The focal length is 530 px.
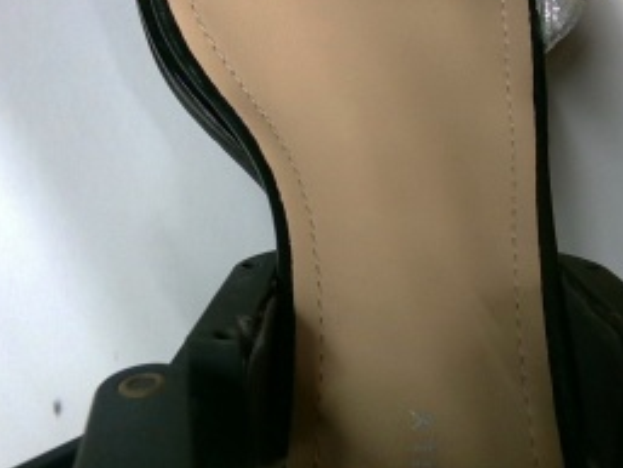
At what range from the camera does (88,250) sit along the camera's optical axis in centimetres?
16.2

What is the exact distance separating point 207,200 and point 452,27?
3.61 inches

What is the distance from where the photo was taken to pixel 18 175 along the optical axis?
0.163 metres

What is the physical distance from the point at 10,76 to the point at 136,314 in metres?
0.077

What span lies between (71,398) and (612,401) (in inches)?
5.88

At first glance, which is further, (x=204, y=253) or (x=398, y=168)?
(x=204, y=253)

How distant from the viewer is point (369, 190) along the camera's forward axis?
86mm

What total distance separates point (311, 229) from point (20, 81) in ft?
0.395

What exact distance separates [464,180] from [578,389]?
0.038 metres

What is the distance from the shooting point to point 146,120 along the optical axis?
160 mm

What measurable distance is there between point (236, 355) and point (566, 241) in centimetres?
11.7

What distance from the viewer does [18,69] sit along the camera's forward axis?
162 millimetres

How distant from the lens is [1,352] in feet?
0.540

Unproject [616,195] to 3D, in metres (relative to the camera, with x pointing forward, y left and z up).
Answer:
(0.148, -0.091, 0.012)

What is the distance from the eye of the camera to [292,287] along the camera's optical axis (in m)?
0.086

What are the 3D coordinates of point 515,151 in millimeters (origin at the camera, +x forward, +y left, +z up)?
(85, -34, 14)

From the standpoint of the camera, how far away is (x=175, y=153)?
15.9cm

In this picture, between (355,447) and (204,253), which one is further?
(204,253)

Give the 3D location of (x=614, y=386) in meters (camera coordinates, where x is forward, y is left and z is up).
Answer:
(0.068, -0.042, -0.021)

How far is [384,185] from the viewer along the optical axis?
86mm
